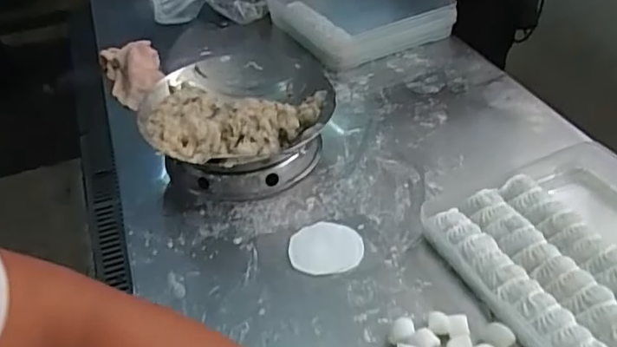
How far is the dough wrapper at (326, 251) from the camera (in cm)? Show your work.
Endpoints: (287, 248), (365, 248)
Physical span ≈ 10.0 cm
Span in the image = 365 − 287 = 78 px
Focal length ≈ 570 px
Distance from the camera = focal length × physical span ÷ span in the image = 570 × 10.0 ÷ 78 = 73.1 cm
